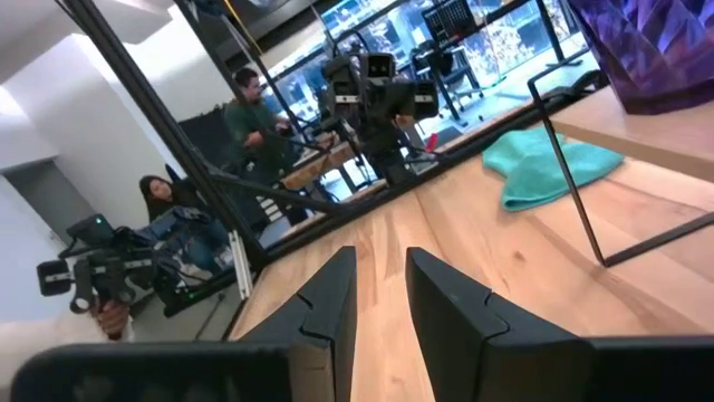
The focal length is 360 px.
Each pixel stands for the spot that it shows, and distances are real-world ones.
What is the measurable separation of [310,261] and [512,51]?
4.252m

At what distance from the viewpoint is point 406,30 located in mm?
4155

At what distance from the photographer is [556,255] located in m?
0.366

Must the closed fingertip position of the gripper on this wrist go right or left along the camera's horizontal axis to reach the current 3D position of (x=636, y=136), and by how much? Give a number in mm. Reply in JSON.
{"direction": "right", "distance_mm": 141}

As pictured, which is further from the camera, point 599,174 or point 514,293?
point 599,174

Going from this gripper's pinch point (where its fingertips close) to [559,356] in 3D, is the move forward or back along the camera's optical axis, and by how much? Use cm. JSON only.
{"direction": "back", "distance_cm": 6.5}

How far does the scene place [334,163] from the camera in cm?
181.9

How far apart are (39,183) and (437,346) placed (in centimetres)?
467.1

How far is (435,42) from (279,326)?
4510mm

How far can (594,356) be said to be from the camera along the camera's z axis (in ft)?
0.126

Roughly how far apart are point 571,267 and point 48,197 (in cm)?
456.9

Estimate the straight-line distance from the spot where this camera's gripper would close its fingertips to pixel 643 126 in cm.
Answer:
18.3

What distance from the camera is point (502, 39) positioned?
404.9 cm

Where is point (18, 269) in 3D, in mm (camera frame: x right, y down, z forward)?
(-2913, 590, 3124)

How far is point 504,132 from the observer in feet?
2.397

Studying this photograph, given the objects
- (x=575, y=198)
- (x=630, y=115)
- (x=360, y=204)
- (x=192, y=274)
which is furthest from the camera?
(x=192, y=274)

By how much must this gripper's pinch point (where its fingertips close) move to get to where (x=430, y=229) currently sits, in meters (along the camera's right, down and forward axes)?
(0.106, 0.024, 0.452)

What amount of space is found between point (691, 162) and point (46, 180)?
4.740m

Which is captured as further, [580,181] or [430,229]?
[430,229]

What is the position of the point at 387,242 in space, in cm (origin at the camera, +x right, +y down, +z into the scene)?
(5.5, 6.8, 60.2)

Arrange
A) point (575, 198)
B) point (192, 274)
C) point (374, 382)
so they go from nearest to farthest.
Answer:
point (575, 198) < point (374, 382) < point (192, 274)

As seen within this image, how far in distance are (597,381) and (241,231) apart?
815 mm

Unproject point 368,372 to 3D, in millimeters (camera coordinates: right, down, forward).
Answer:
(14, 170, 361)

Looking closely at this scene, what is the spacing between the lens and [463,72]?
4.164 m

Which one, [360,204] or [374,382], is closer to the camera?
[374,382]

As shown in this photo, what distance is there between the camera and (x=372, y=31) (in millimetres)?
4189

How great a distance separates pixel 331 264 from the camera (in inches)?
3.58
